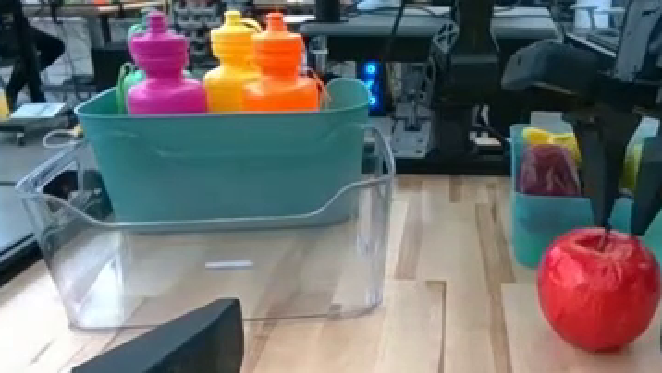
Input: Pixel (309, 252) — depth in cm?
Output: Around 43.3 cm
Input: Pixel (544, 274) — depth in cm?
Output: Around 38.7 cm
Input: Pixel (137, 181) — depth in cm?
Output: Around 58.0 cm
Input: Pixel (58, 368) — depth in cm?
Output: Around 40.3 cm
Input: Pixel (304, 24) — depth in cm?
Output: Around 116.0 cm
